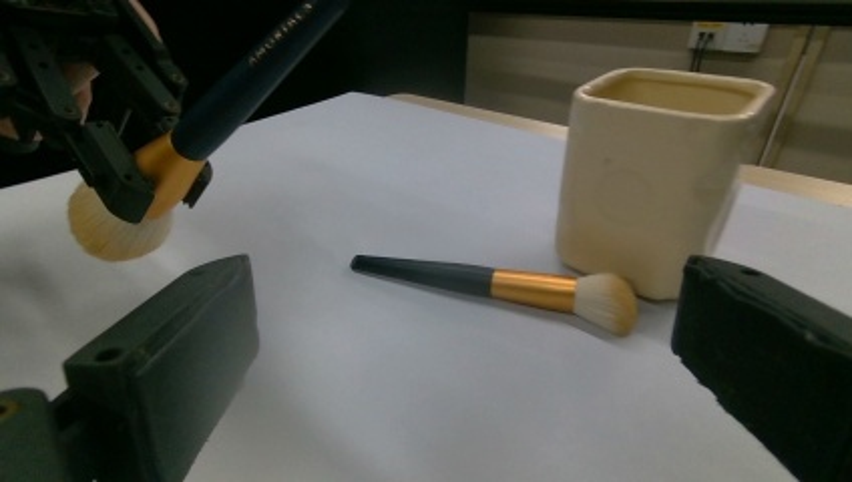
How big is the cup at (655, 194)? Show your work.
True size: about 13.3 cm
Endpoints: (639, 294), (677, 70)
Size in pixels = sqrt((677 - 639)^2 + (294 - 70)^2) = 227 px
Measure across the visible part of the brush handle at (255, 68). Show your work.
True size: about 1.5 cm
Endpoints: (243, 56), (274, 87)
Size in pixels = sqrt((274 - 243)^2 + (87 - 56)^2) = 44 px
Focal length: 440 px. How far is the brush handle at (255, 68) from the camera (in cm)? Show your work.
Depth = focal length * true size / size in pixels = 440 * 1.5 / 44 = 15.0 cm
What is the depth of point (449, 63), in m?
1.397
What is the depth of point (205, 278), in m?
0.077
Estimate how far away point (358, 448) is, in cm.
18.5
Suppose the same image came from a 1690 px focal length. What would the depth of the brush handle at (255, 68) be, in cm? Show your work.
Depth = focal length * true size / size in pixels = 1690 * 1.5 / 44 = 57.6 cm
